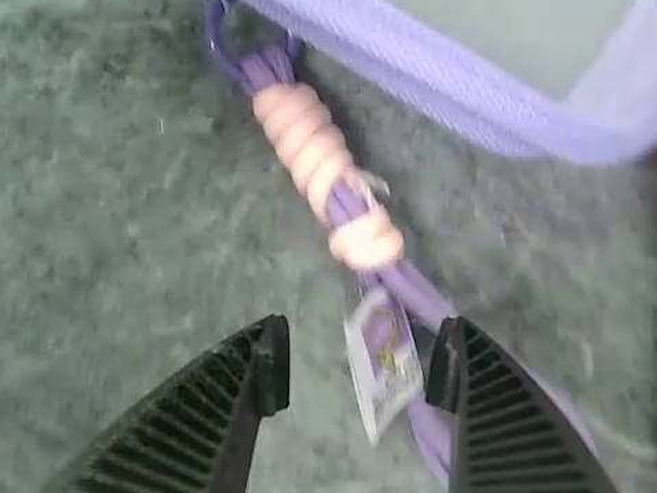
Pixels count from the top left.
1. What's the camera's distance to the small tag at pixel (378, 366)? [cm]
Its depth is about 15.5 centimetres.
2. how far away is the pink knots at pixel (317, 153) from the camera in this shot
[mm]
About 145 millimetres from the camera.
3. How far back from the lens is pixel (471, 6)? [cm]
Pixel (471, 6) sits about 15.3 centimetres away.
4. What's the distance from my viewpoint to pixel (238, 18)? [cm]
15.5 centimetres.
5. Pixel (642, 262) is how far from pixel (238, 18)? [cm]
~11.9 centimetres
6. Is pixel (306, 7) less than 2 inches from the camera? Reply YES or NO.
NO
